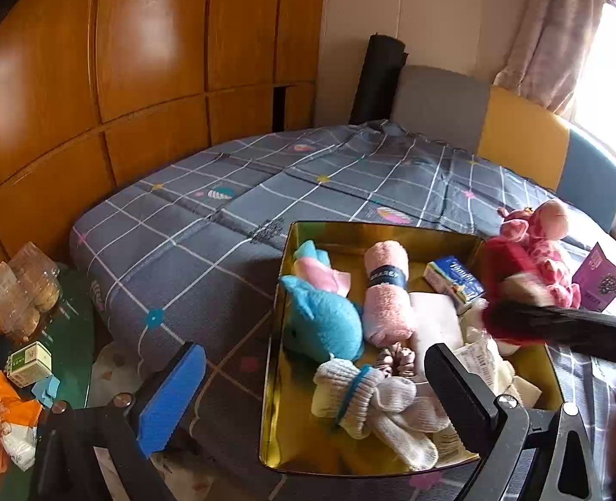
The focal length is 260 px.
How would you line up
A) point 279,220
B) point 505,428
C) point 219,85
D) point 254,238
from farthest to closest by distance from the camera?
point 219,85
point 279,220
point 254,238
point 505,428

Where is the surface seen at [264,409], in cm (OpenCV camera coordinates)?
(-2.8, 10.2, 14.6)

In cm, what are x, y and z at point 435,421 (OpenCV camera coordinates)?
(9.3, 12.4, 14.6)

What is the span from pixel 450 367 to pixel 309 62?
146.4cm

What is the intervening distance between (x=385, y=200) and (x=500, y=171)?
51.9 cm

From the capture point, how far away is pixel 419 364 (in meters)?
0.213

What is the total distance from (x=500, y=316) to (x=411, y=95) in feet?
3.452

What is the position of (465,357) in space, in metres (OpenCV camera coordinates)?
(0.134, 0.089, 0.180)

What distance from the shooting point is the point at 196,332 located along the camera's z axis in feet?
0.817

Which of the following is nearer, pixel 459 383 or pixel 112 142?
pixel 459 383

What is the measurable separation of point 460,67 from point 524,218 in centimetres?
98.7

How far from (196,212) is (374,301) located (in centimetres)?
33.9

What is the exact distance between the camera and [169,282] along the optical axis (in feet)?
0.985

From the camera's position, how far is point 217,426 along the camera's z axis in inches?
7.29

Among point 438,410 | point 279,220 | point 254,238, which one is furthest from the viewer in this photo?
point 279,220

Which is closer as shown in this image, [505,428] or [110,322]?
[505,428]

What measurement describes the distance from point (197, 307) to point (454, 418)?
0.272 metres

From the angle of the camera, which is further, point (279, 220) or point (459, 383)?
point (279, 220)

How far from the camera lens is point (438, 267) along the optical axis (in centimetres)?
29.6

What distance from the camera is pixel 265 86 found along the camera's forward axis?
96.0 cm

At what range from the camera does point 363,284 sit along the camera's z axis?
0.311m

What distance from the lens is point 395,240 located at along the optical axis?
0.341 meters

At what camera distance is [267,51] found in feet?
2.821
